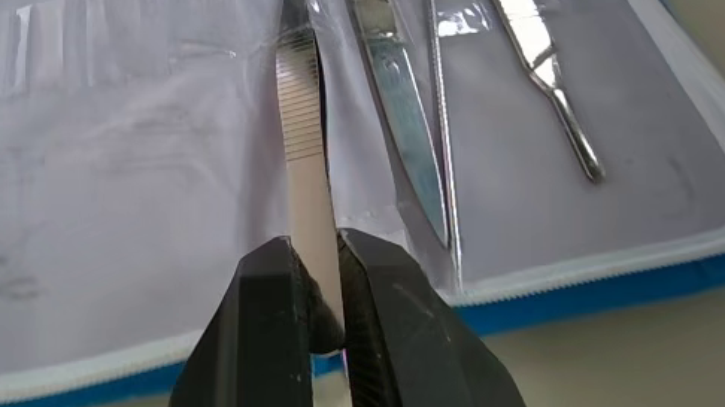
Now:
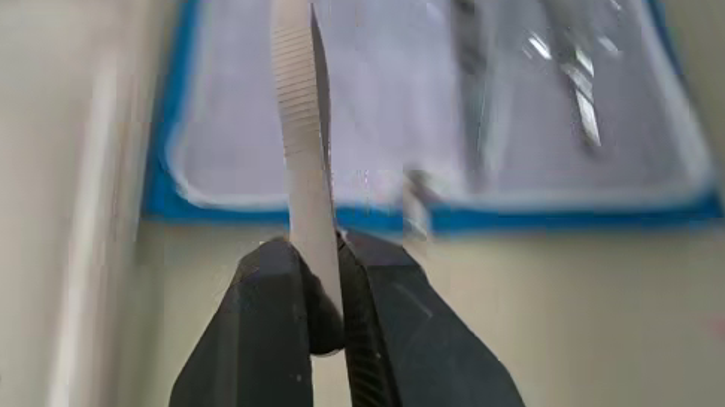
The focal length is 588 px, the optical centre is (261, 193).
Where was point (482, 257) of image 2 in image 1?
hidden
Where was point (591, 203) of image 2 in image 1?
[614, 263]
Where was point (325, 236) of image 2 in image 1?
moved
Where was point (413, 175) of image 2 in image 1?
hidden
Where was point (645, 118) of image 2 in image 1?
[653, 113]
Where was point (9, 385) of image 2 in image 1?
out of view
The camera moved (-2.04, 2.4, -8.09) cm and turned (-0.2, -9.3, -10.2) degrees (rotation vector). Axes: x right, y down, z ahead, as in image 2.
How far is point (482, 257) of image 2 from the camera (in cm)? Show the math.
Match in image 1: hidden, so can't triangulate
Estimated depth: about 18.4 cm
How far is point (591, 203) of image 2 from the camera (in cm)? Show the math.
Match in image 1: (614, 263)
Lens distortion: small
Corrected for the turn = (614, 263) rotated by (0.2, 9.3, 10.2) degrees = (737, 347)
Disparity in x = 737 - 591 = 146 px
Pixels from centre = 737 - 261 = 476 px
Depth = (focal length * move right - pixels from centre * move ahead) / disparity = (588 * (-2.04) - 476 * (-8.09)) / 146 = (-1199.52 - (-3850.84)) / 146 = 2651.32 / 146 = 18.2 cm
